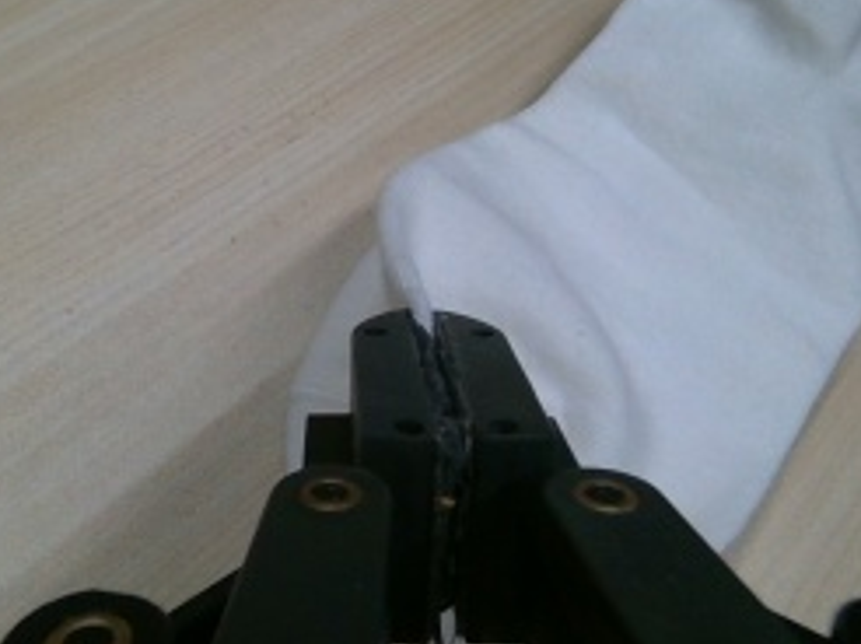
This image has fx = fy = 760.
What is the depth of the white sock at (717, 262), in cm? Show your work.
Real size ≈ 8.4 cm
Edges: (518, 116), (839, 352)
Apparent size = √((839 − 518)² + (352 − 116)²) = 398 px
Depth = focal length × real size ÷ apparent size = 760 × 8.4 ÷ 398 = 16.0 cm
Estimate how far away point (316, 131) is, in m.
0.168
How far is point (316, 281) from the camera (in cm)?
15.1
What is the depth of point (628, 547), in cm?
6.3
